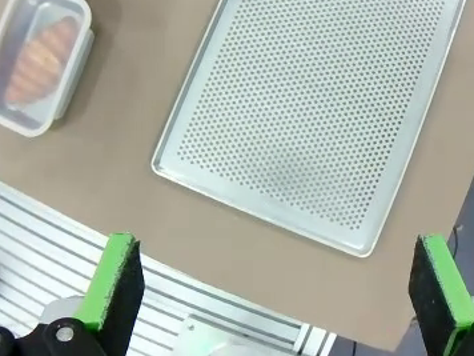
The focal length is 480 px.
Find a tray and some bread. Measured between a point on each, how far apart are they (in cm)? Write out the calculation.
Tray: pixel (293, 127), depth ≈ 61.9 cm
Bread: pixel (41, 59), depth ≈ 60.1 cm
Offset across the image ≈ 35.2 cm
Depth offset = 61.9 − 60.1 = 1.8 cm
Distance = √(offset across the image² + depth offset²) = √(35.2² + 1.8²) = 35.2 cm
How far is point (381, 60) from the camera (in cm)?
62.5
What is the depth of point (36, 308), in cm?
74.0
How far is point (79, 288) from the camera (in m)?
0.742
